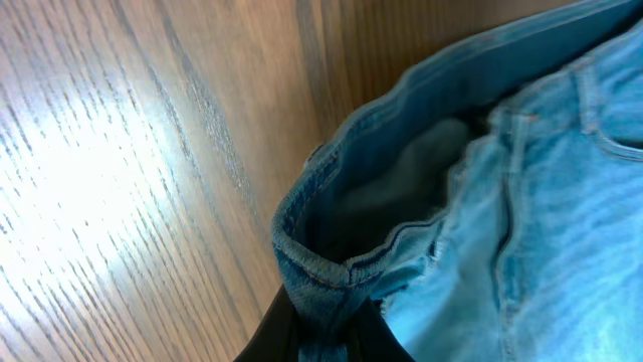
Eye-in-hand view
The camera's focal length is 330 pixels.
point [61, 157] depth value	16.0 cm.
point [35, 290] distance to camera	17.5 cm.
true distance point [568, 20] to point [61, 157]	31.2 cm.
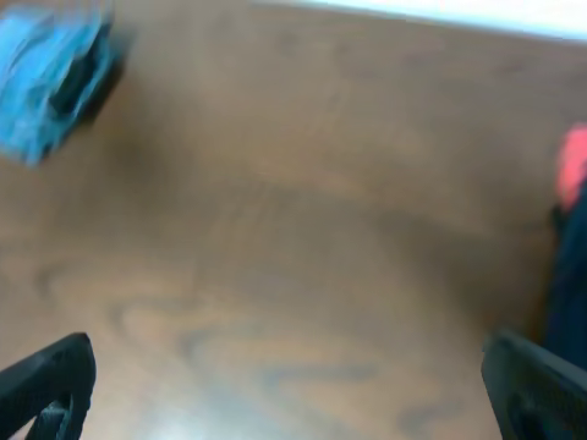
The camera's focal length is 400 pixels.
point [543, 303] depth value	40.7 cm.
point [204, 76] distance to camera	60.4 cm.
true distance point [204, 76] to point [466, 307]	48.2 cm.
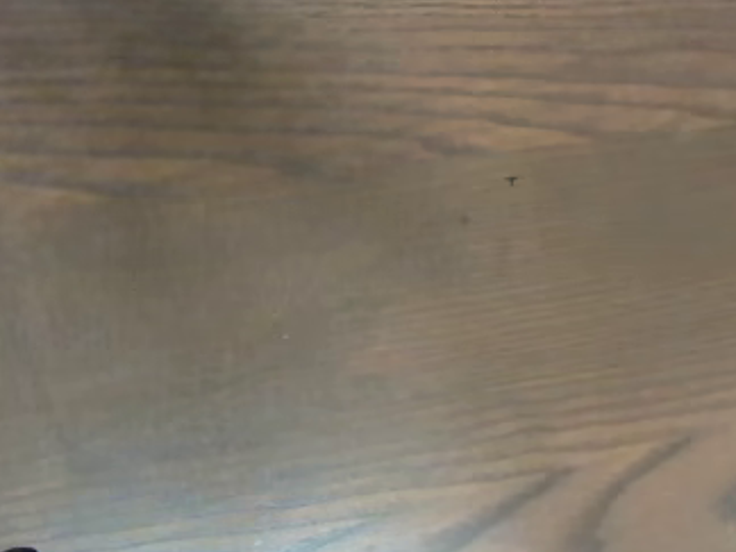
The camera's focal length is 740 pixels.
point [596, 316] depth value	40.9 cm.
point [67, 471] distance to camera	33.9 cm.
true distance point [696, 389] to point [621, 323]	6.0 cm.
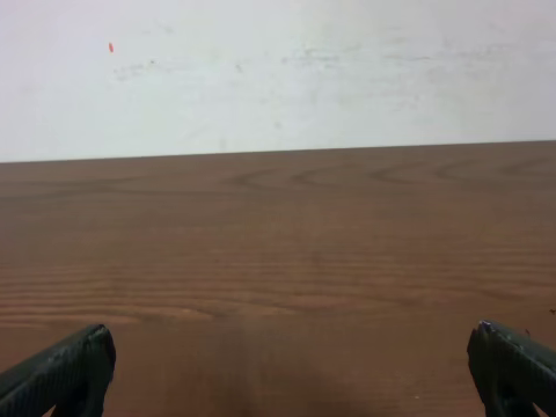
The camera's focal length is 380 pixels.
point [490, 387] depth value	8.5 cm.
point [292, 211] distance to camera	46.3 cm.
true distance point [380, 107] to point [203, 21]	29.2 cm.
